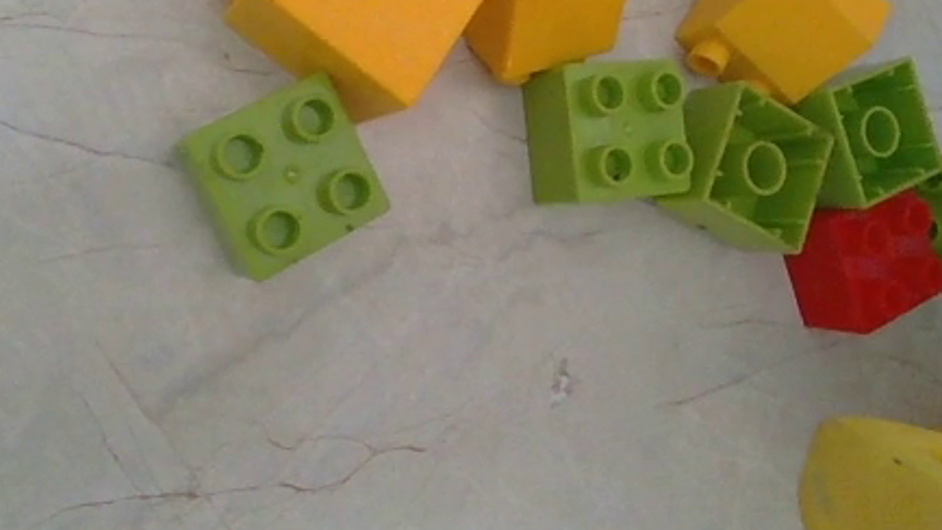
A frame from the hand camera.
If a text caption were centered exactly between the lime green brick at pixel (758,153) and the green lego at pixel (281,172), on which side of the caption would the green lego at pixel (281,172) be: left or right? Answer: left
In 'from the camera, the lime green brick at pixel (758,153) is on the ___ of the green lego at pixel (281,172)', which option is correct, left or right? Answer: right
